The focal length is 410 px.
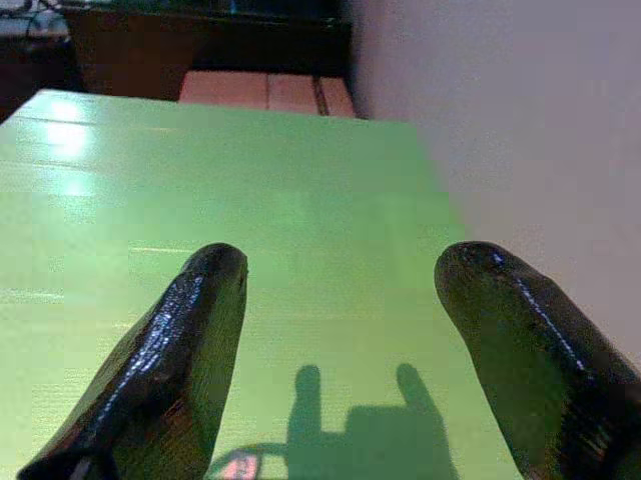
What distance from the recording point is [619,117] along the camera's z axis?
211 millimetres

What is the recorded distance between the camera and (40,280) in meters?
0.28

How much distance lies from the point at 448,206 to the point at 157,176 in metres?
0.28

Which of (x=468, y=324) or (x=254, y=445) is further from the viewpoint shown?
(x=254, y=445)

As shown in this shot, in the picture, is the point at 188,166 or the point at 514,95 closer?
the point at 514,95

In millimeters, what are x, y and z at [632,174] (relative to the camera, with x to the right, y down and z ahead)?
(158, -32, 203)

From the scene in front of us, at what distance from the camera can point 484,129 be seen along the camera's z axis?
339 mm

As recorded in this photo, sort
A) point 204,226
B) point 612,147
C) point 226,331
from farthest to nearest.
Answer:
1. point 204,226
2. point 612,147
3. point 226,331

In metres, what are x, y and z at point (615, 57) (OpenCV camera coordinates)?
(0.157, -0.096, 0.213)

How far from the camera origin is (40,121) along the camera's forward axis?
1.416 feet

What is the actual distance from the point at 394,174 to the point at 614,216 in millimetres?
241

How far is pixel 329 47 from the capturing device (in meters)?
0.82

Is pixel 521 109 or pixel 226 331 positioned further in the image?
pixel 521 109

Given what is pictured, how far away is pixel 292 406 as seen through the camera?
0.24m

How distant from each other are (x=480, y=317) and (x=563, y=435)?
27 mm

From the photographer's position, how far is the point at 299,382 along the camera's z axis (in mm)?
250

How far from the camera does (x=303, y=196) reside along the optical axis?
0.39 metres

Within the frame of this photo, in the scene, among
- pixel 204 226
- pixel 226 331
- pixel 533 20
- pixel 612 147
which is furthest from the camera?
pixel 204 226

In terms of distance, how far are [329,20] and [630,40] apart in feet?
2.32

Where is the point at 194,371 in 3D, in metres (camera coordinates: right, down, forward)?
(-0.020, 0.021, 0.062)

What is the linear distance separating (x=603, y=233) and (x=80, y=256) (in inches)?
13.63

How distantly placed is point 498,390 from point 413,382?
0.19m

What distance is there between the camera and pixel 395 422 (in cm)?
24.0
